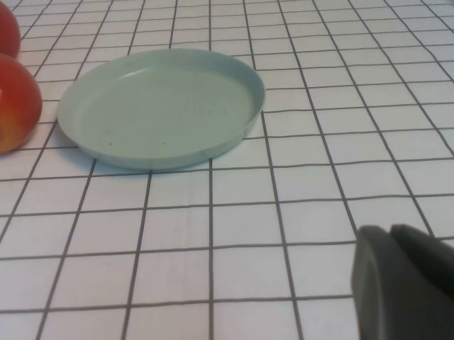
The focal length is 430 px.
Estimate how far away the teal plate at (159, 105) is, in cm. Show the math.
Real span ≈ 19.2 cm
Edges: (60, 127), (264, 93)
Apparent span = sqrt((264 - 60)^2 + (127 - 93)^2) = 207 px
Distance from the camera = focal length * real span / apparent span = 430 * 19.2 / 207 = 39.9 cm
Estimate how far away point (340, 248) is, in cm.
29.5
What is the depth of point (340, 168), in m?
0.357
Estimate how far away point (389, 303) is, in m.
0.072
